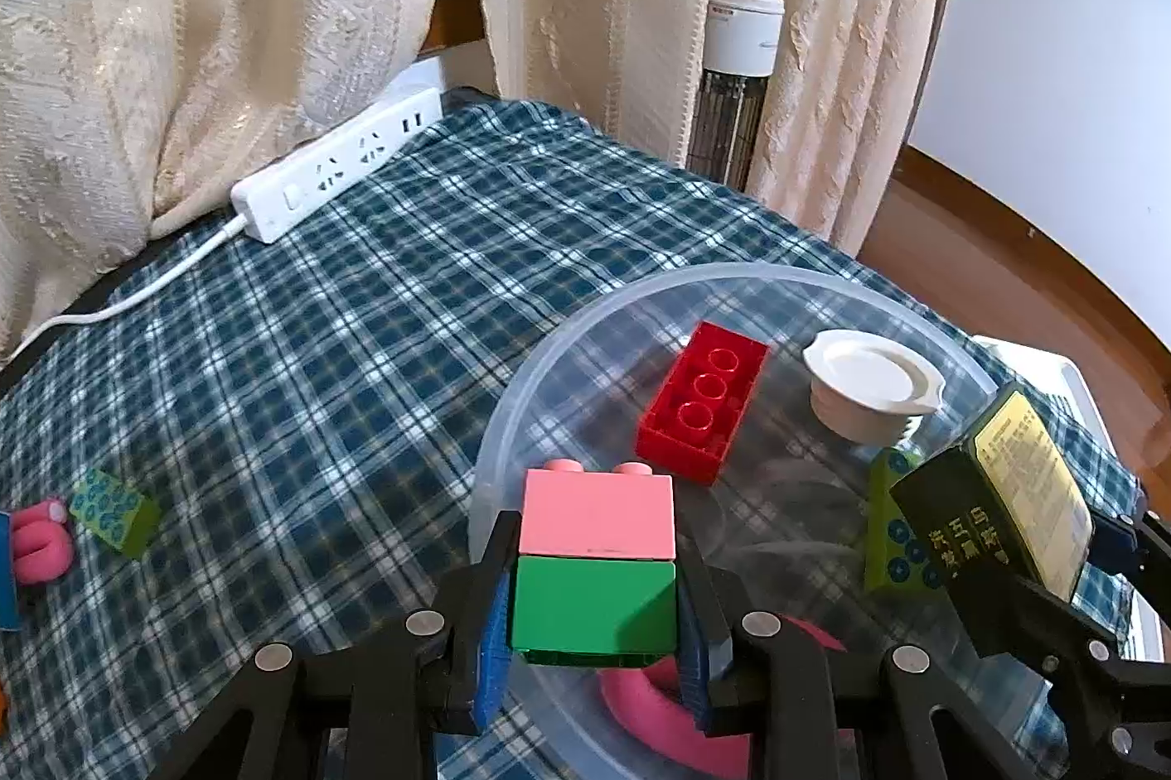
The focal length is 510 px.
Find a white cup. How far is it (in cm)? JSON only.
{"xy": [868, 382], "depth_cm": 19.4}
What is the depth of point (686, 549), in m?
0.10
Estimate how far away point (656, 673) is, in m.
0.13
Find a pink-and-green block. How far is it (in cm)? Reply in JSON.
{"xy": [594, 546], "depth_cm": 9.8}
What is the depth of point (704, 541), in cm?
17.4
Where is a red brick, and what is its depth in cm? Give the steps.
Pixel: (699, 411)
Edges: (660, 385), (742, 419)
Size in the image = sqrt((742 - 660)**2 + (419 - 385)**2) = 89 px
Real size ~ 3.3 cm
Distance = focal length * real size / size in the image = 510 * 3.3 / 89 = 18.9 cm
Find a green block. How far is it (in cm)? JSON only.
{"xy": [891, 536], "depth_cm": 15.5}
